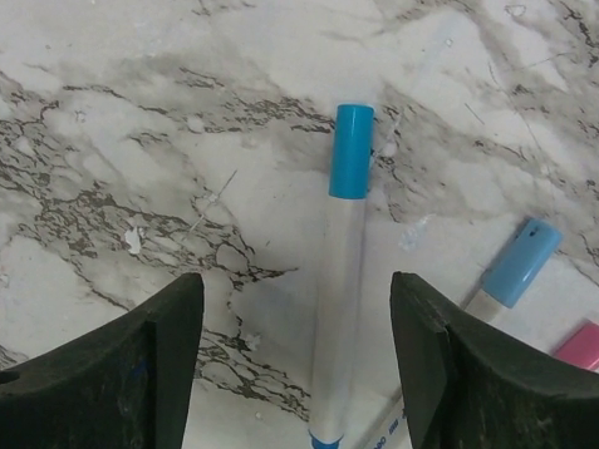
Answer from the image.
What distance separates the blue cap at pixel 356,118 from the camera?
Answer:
about 6.2 inches
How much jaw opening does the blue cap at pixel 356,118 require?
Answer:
about 0.5 inches
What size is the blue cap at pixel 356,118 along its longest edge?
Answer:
about 1.2 inches
